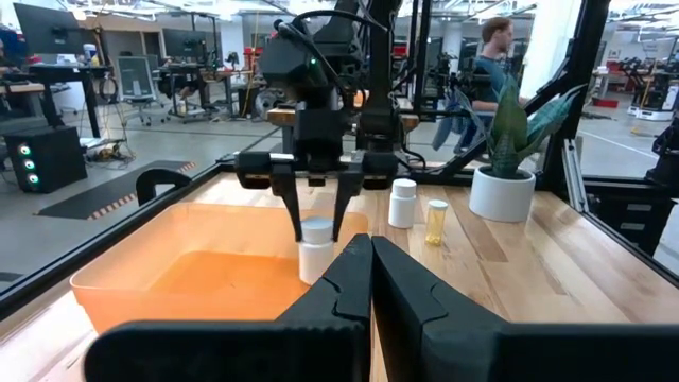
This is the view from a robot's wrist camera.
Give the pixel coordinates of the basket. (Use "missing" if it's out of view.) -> x=180, y=270
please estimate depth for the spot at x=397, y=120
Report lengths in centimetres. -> 72.5 centimetres
